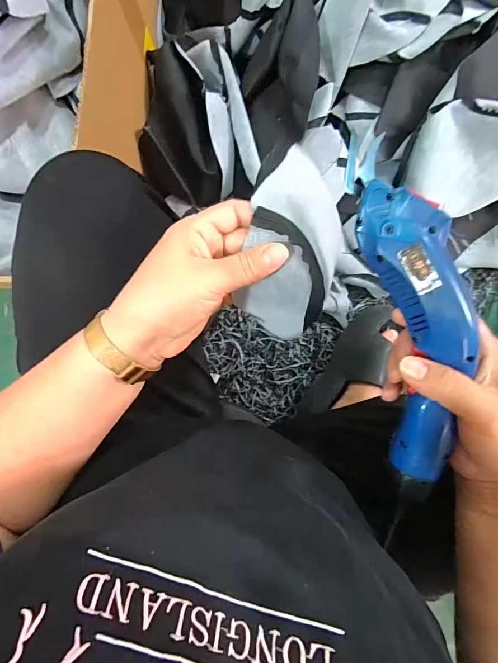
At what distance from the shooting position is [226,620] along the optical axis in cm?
18.4

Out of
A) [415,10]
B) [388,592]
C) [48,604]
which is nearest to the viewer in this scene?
[48,604]

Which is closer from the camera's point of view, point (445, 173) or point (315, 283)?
point (315, 283)

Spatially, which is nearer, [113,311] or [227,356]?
[113,311]

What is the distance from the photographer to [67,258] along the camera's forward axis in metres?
0.34

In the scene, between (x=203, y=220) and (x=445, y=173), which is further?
(x=445, y=173)

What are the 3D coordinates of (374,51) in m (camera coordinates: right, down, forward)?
(0.182, -0.405, 0.542)

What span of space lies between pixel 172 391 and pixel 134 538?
0.20m

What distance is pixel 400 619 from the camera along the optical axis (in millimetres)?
205

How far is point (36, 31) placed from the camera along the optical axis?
475mm

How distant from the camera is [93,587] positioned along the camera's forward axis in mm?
169

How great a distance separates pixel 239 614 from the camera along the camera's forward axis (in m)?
0.19

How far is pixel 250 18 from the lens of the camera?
1.926ft

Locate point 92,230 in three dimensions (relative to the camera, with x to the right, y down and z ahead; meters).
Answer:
(-0.142, -0.092, 0.338)

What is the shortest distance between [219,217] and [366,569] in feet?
0.80

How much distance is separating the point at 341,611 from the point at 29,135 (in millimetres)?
652

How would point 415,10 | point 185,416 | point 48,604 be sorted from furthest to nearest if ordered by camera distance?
point 415,10 → point 185,416 → point 48,604

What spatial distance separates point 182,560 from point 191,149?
0.60 meters

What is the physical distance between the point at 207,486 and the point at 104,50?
0.51m

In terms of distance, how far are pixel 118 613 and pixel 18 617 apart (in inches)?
1.55

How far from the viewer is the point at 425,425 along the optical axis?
0.26 meters

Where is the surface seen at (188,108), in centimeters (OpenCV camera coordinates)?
(-9.6, -35.4, 59.6)

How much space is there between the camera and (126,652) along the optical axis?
0.16m
